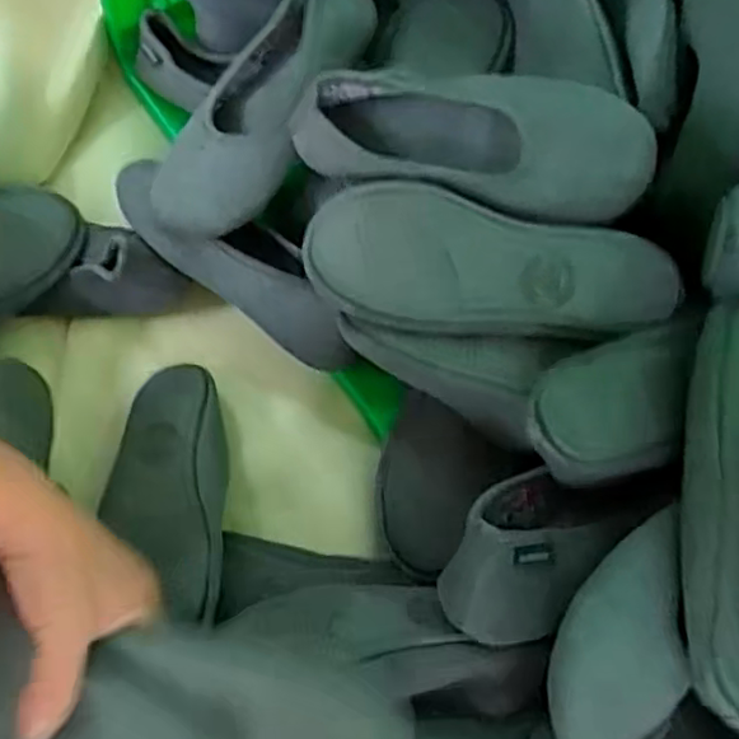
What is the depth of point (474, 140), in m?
0.503
